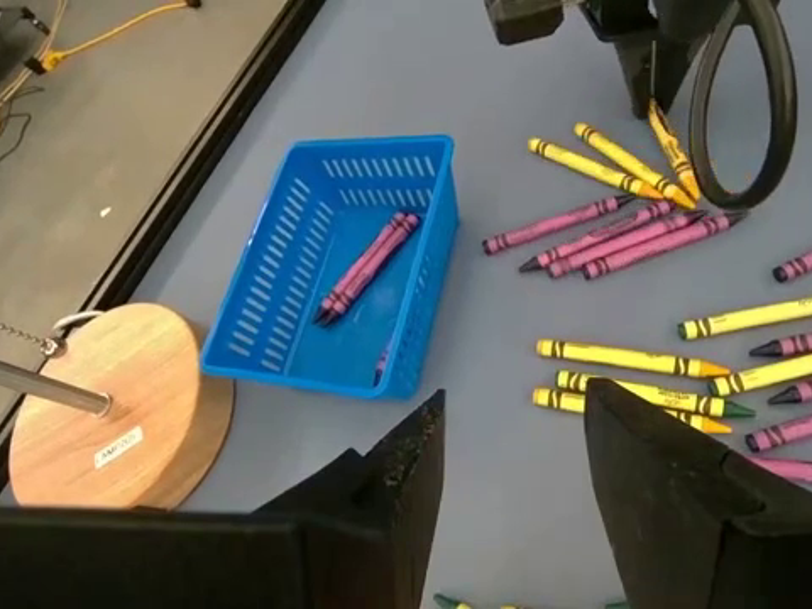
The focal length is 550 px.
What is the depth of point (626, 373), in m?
0.276
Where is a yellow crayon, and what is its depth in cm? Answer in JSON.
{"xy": [685, 366], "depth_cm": 26.2}
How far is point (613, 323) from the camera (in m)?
0.289
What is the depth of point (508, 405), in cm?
28.8
